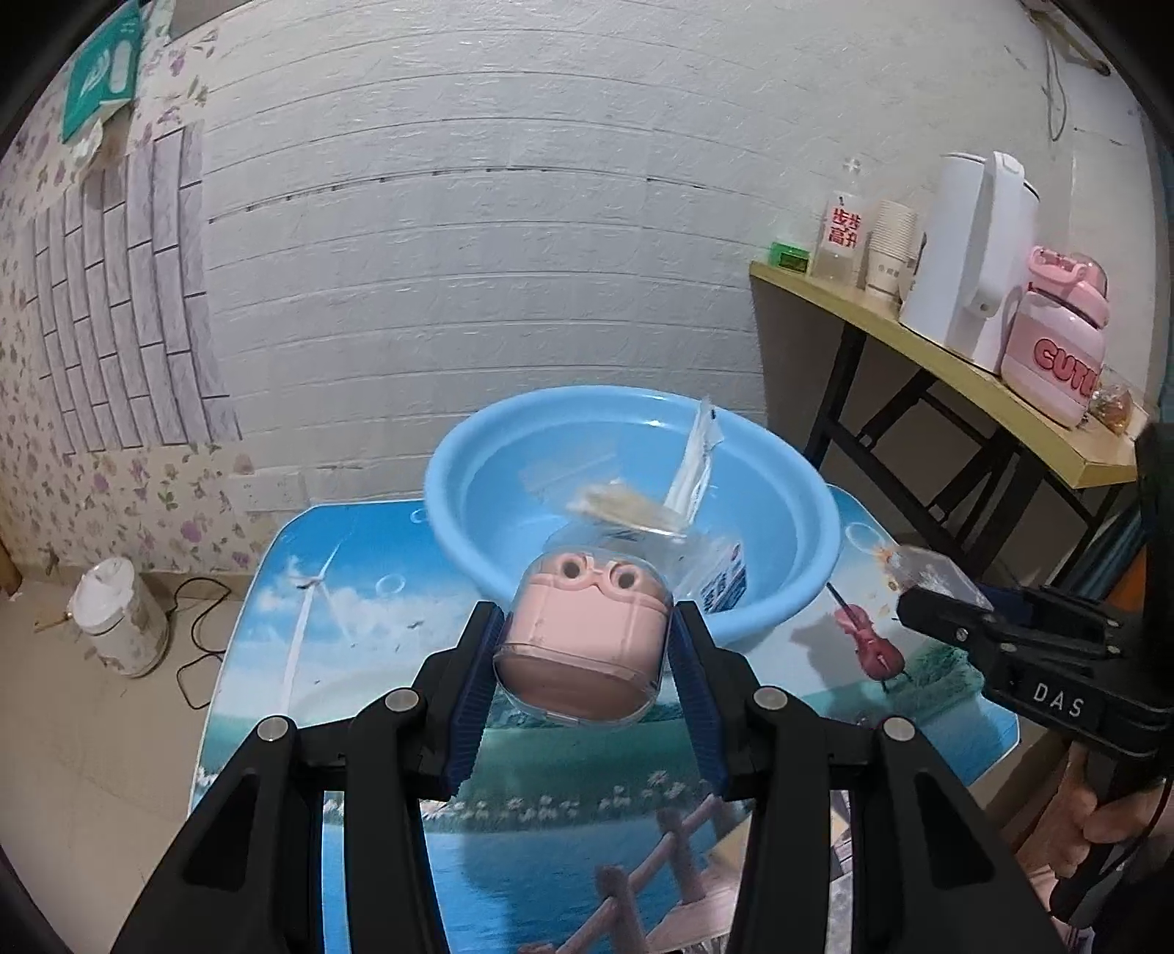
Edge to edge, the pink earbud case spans 3.8 cm.
